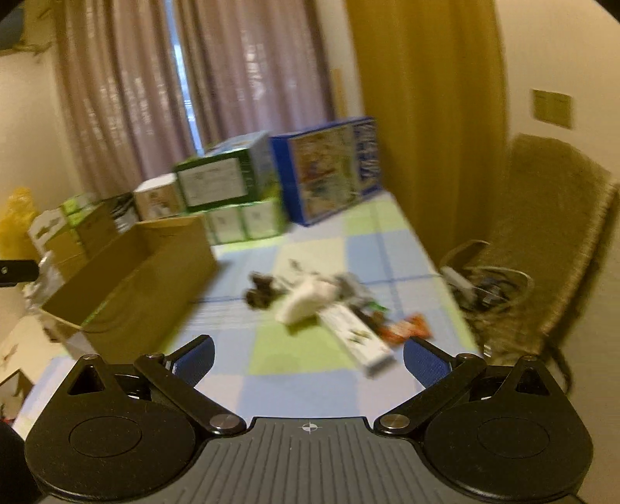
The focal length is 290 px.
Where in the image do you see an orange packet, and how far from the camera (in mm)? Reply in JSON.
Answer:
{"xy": [407, 328], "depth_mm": 374}

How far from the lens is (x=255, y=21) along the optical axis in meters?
1.137

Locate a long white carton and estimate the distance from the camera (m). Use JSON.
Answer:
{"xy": [357, 341], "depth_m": 0.360}

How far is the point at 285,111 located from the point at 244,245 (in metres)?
1.133

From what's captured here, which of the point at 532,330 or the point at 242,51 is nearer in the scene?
the point at 532,330

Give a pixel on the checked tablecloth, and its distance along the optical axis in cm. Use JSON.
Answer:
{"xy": [295, 357], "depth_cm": 38.9}

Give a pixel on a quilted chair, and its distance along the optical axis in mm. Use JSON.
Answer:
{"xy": [543, 248], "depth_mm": 591}

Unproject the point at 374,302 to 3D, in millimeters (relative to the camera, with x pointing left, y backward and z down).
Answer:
(-102, -448, 55)

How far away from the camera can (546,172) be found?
0.538 m

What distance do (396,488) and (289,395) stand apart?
32.6cm

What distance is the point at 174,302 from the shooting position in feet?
1.598

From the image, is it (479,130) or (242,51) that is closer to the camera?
(479,130)

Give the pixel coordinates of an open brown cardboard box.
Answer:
[128,271]

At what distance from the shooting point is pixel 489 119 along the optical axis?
2.352ft

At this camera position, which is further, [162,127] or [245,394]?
[162,127]

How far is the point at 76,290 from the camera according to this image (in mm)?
450

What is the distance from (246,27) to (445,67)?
1.147m

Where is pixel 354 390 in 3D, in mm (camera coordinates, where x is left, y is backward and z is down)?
(-55, -328, 149)

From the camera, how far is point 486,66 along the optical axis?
24.24 inches

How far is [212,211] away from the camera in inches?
26.14

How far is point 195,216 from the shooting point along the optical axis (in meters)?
0.551

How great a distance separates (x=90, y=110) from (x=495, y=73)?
2243 mm
